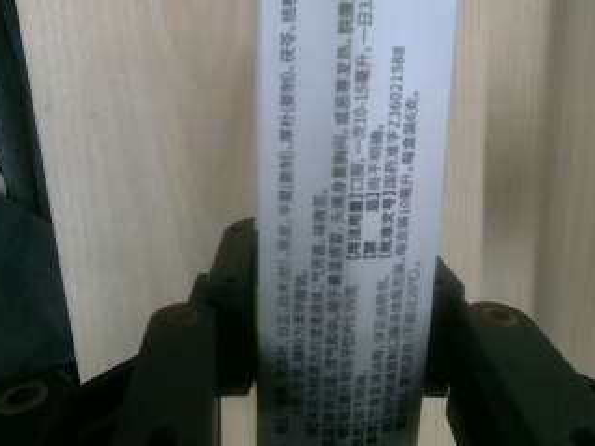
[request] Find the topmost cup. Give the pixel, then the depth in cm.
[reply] I don't see any topmost cup in this image.
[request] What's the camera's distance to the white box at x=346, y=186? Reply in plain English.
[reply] It's about 6.5cm away.
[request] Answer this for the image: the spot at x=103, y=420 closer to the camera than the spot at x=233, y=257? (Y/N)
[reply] Y.
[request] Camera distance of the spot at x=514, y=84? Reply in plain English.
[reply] 15.4cm or so.
